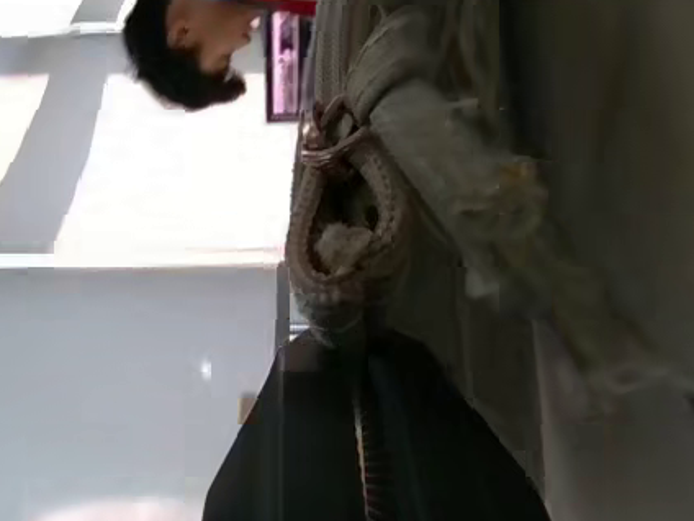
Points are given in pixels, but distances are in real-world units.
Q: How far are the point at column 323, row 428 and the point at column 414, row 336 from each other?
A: About 2.2 centimetres.
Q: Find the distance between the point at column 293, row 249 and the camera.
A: About 8.2 centimetres.
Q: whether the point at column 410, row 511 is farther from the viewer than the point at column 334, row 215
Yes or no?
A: No.
